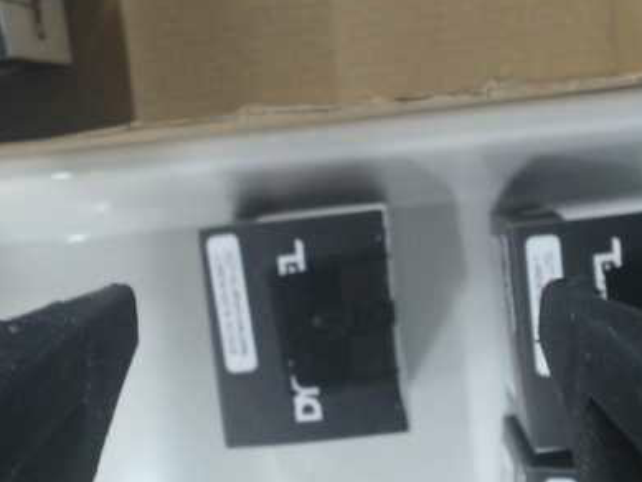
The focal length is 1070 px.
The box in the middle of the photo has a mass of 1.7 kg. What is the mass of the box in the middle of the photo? It is 1.7 kg.
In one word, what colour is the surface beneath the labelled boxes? White
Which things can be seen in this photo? There are black boxes with white labels, a white bin, brown cardboard and two dark gripper fingers.
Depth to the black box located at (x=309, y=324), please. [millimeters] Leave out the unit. 264
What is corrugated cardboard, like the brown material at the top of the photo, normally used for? It is normally used for packing, storing and shipping goods.
